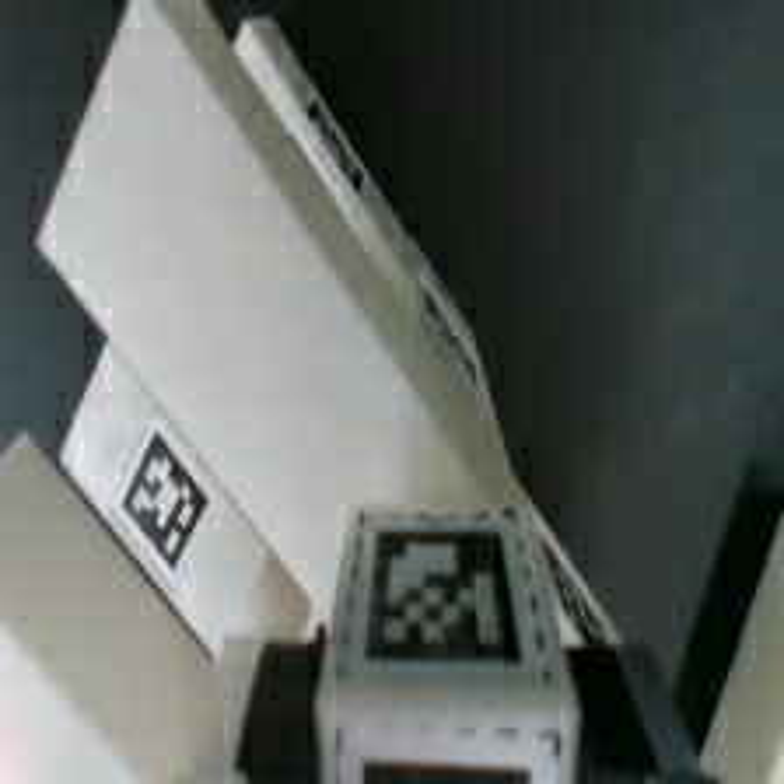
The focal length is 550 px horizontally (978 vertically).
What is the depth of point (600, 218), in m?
0.191
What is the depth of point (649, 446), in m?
0.206
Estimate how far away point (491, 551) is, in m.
0.078
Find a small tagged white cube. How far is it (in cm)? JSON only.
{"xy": [446, 659], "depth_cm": 6.5}
